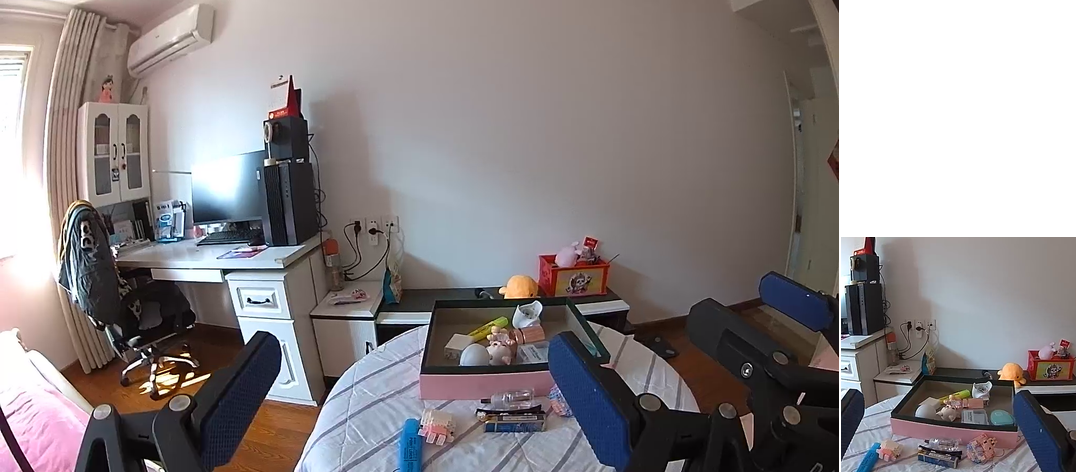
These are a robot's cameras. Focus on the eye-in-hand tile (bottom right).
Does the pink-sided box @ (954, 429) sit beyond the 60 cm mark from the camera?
no
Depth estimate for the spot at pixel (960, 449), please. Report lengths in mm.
It's 424 mm away.
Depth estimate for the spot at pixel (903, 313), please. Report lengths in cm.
Its depth is about 166.2 cm.
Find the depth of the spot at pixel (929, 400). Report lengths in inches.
Looks like 22.7 in.
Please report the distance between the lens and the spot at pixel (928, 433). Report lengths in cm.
It's about 44.6 cm away.
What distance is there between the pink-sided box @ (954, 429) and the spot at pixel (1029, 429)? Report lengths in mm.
Roughly 355 mm.
